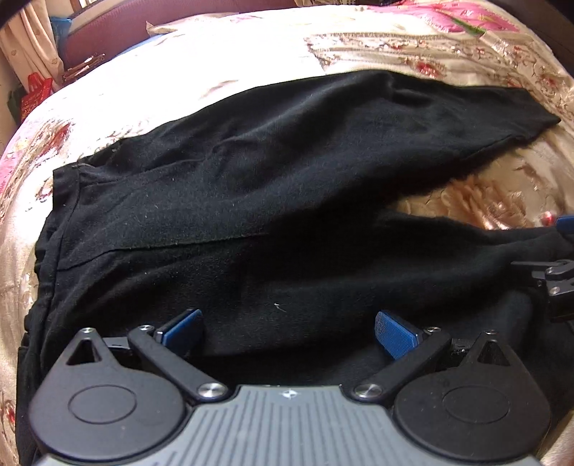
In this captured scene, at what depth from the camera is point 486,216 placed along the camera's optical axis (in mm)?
188

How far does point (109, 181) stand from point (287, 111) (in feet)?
0.626

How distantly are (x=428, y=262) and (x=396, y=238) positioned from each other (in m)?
0.027

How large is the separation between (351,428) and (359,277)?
0.385 ft

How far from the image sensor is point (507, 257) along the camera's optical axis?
15.0 centimetres

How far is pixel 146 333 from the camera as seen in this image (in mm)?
90

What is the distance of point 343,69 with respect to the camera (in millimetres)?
316

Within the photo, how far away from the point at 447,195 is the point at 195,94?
0.333 metres

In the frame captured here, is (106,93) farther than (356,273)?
Yes

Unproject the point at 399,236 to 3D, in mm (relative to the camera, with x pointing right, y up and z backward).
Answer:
(73, 9, -169)

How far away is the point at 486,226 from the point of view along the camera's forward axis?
0.604 ft

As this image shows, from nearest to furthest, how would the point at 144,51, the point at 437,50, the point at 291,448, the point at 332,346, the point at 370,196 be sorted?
the point at 291,448, the point at 332,346, the point at 370,196, the point at 437,50, the point at 144,51

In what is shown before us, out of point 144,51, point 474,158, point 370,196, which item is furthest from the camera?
point 144,51

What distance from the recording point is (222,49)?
424 mm

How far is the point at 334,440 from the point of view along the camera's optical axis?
44 mm

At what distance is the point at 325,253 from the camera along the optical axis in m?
0.166

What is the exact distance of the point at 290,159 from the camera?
0.689 ft

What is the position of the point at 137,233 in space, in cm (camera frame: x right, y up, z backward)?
(-10.6, 1.1, -16.5)

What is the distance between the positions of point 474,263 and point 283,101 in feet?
0.788

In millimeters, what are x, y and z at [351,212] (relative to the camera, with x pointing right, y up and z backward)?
(42, 25, -175)

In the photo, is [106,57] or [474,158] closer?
[474,158]

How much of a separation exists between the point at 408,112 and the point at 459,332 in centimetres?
23.1

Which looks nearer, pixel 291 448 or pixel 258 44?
pixel 291 448
